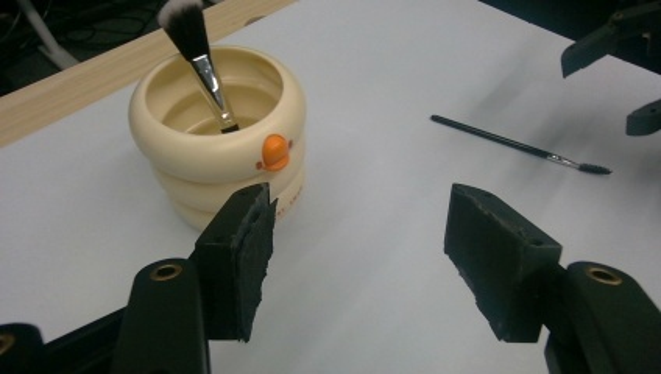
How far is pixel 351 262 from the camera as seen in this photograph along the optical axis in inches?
9.74

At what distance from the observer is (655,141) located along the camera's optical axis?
1.138 ft

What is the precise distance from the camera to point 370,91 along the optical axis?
35.4 cm

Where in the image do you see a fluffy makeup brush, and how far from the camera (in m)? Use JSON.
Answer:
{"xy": [197, 58], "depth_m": 0.205}

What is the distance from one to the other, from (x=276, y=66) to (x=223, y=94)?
0.039 meters

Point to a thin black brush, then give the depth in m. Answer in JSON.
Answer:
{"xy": [516, 144], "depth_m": 0.322}

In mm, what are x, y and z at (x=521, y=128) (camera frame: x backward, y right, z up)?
(-340, 193, 59)

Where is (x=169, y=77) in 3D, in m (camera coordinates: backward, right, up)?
(-0.215, -0.103, 0.070)

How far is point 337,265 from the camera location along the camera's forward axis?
0.245 metres

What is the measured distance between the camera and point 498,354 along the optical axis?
8.67 inches

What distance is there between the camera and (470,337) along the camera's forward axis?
22.5cm

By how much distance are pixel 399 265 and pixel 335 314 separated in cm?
5.9

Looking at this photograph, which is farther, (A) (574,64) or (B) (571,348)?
(A) (574,64)

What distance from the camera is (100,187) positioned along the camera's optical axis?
0.871 ft

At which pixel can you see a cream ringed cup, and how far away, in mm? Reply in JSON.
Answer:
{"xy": [194, 148], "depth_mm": 174}

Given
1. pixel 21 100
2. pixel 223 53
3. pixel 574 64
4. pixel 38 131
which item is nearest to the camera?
pixel 223 53

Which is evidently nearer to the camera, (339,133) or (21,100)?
(339,133)

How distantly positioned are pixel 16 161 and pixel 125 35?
150.8 centimetres

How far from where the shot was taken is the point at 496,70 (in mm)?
390

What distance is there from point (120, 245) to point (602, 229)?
38.0 cm
